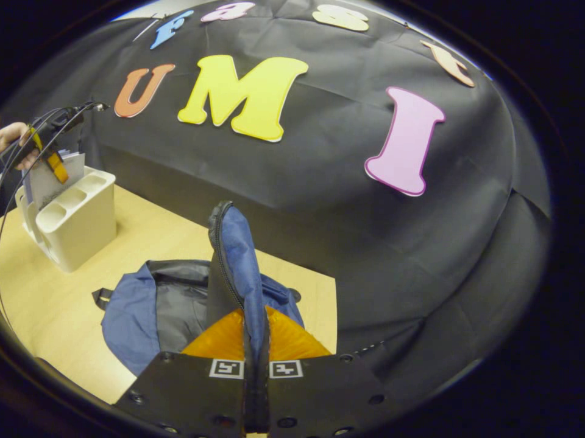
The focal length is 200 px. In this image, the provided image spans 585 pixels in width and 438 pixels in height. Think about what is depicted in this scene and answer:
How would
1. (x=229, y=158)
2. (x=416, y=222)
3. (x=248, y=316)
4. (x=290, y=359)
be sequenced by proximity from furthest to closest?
(x=229, y=158)
(x=416, y=222)
(x=248, y=316)
(x=290, y=359)

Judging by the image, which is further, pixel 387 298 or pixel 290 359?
pixel 387 298

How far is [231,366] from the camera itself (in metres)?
0.056

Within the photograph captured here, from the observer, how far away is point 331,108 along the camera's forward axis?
0.401 meters

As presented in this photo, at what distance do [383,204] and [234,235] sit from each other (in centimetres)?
41.7

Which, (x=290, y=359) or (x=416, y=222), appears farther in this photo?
(x=416, y=222)

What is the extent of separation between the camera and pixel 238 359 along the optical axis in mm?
67

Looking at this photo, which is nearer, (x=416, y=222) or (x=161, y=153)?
(x=416, y=222)

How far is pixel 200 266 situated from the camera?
0.431 m

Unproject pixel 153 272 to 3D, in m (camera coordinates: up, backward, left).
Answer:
(-0.129, -0.342, 0.298)

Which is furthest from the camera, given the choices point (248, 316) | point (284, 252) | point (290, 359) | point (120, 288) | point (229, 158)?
point (284, 252)

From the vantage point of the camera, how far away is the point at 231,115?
45.3cm

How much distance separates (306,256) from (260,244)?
0.148 m

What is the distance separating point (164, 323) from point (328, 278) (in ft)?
1.637

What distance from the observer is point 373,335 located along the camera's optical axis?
1.933 ft

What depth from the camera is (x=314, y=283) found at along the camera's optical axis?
57.9 centimetres

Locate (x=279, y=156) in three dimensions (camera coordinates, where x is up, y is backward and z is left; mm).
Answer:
(176, -476, 27)

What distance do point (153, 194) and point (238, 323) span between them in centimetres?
73.9

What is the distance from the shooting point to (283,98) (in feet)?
1.354

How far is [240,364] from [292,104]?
0.525 metres

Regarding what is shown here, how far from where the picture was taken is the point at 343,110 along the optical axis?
0.396 metres

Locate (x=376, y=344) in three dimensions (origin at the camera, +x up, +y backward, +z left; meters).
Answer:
(-0.537, -0.595, -0.370)

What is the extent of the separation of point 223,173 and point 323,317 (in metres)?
0.526
